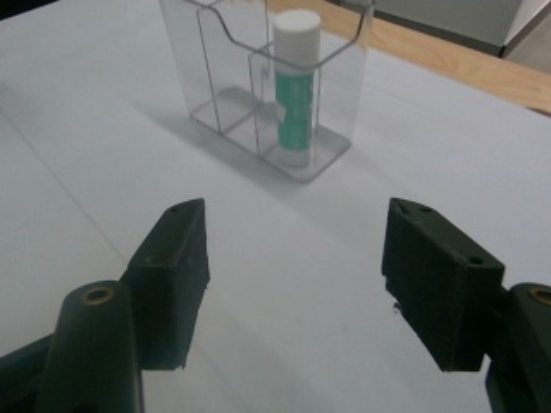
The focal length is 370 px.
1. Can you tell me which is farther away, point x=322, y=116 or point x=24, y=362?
Point x=322, y=116
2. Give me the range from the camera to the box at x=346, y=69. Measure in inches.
~8.6 in
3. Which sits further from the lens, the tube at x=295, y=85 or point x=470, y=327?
The tube at x=295, y=85
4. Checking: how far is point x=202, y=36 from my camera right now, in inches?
~9.2 in
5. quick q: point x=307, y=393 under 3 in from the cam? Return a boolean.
False
